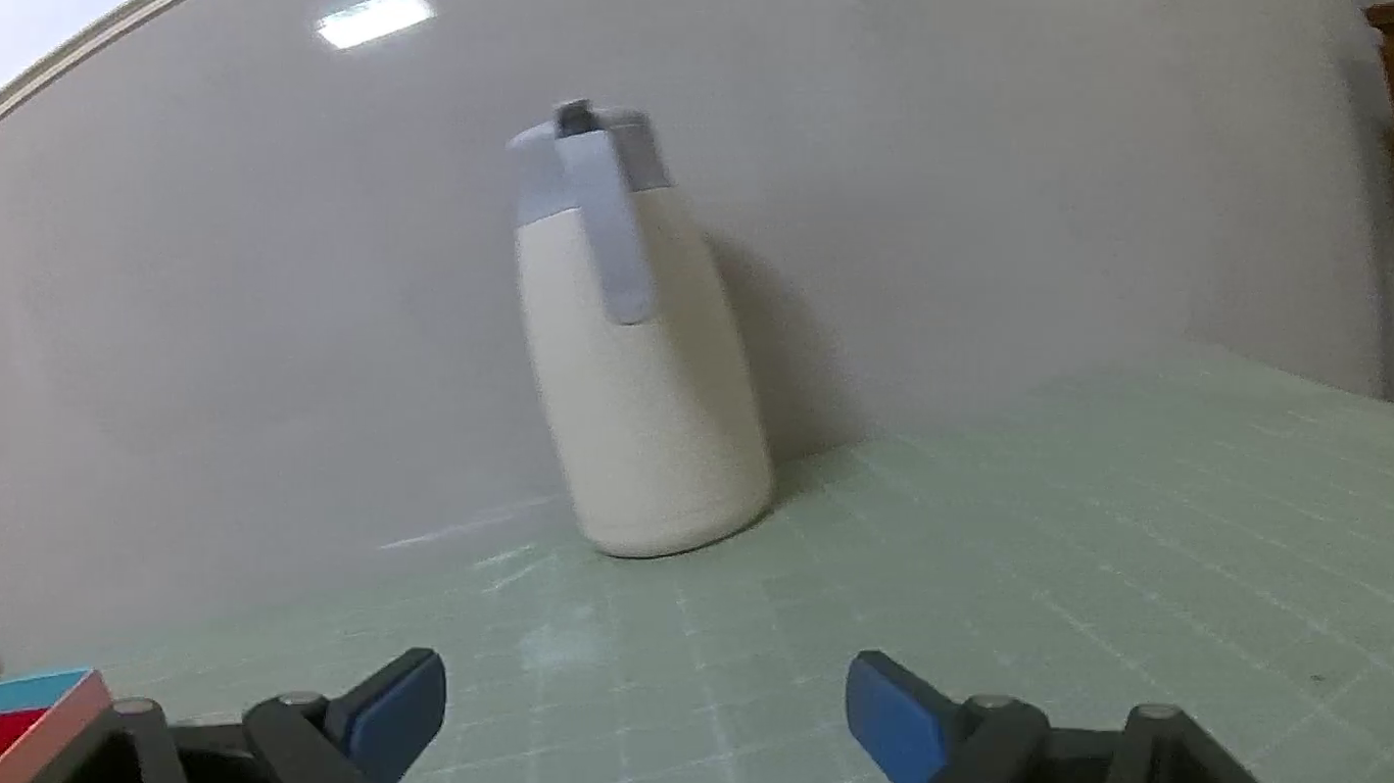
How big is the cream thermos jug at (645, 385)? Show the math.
Real span ≈ 26.0 cm
Endpoints: (565, 105), (691, 547)
Apparent span = √((691 − 565)² + (547 − 105)²) = 460 px
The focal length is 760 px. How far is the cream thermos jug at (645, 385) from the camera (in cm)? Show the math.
Depth = focal length × real span / apparent span = 760 × 26.0 / 460 = 43.0 cm
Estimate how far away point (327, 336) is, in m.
0.529
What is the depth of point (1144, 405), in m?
0.449
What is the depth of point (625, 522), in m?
0.441
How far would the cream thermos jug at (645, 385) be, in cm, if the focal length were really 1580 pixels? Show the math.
Depth = focal length × real span / apparent span = 1580 × 26.0 / 460 = 89.3 cm
